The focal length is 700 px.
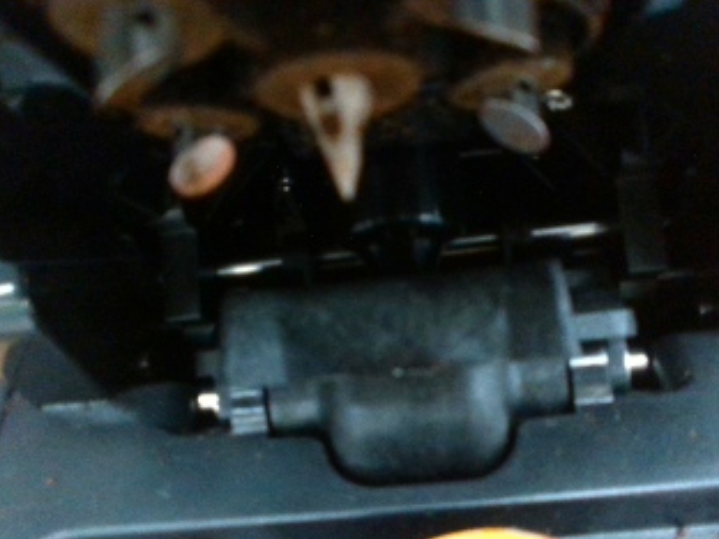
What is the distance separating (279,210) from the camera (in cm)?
15.1

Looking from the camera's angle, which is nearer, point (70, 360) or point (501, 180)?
point (70, 360)

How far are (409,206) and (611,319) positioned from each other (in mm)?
28

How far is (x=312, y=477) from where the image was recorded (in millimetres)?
87

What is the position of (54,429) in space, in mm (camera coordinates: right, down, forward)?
(-41, 22, 97)

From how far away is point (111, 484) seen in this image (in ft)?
0.297

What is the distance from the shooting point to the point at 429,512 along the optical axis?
83 millimetres

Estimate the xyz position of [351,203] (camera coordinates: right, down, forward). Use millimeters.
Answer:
(-1, -9, 93)

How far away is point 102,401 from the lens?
0.321ft

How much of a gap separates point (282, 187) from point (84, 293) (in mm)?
55

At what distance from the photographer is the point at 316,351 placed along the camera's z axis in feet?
0.206

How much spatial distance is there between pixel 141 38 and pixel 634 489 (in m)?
0.072

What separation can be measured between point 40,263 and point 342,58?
58 millimetres

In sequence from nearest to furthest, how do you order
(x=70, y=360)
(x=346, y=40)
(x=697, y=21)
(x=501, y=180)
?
1. (x=346, y=40)
2. (x=697, y=21)
3. (x=70, y=360)
4. (x=501, y=180)

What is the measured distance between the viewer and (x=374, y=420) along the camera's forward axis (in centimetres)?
8.4

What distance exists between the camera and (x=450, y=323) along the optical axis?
0.062 m

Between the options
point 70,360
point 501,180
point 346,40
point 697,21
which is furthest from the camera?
point 501,180

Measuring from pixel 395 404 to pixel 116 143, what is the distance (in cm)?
4.4

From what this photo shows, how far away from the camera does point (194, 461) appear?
91mm

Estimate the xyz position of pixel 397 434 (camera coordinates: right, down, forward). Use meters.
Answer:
(0.005, 0.020, 0.084)

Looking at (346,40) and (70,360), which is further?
(70,360)

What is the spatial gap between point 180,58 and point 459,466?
6.1 cm
